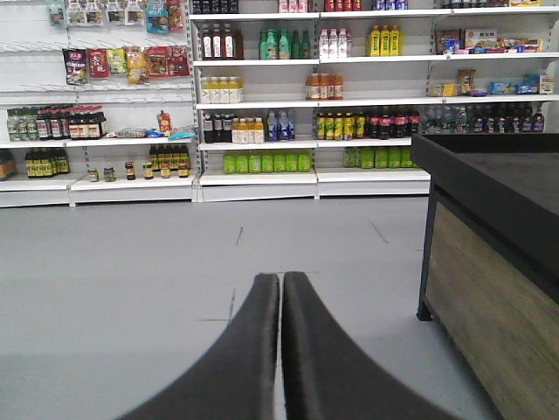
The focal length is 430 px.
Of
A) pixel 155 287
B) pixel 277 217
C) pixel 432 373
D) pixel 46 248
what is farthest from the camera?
pixel 277 217

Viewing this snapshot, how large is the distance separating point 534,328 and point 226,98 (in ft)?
8.44

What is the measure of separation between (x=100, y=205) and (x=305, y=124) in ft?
5.58

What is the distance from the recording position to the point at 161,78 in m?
3.38

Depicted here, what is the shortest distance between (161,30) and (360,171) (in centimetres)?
185.6

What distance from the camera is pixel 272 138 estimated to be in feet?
10.81

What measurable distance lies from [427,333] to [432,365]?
0.18 m

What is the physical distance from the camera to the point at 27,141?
3.28m

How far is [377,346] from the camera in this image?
1.60 metres

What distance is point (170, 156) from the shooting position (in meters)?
3.40

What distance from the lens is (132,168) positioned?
10.781 feet

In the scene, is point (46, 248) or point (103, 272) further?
point (46, 248)

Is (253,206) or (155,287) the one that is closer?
(155,287)

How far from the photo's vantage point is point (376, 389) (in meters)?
0.07

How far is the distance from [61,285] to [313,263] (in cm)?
123.5

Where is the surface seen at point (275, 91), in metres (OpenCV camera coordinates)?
(-0.014, -0.835, 3.436)

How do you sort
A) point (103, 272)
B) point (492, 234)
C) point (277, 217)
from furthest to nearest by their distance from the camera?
point (277, 217)
point (103, 272)
point (492, 234)

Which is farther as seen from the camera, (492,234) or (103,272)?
(103,272)

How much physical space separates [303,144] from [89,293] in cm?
181.9

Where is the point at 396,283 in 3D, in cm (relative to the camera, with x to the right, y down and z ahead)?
(56.1, 40.9, 205.2)

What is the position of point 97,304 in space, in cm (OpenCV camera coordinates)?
(-79.5, 47.5, 193.0)

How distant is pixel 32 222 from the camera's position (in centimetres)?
293.9

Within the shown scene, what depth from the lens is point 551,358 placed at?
0.94m
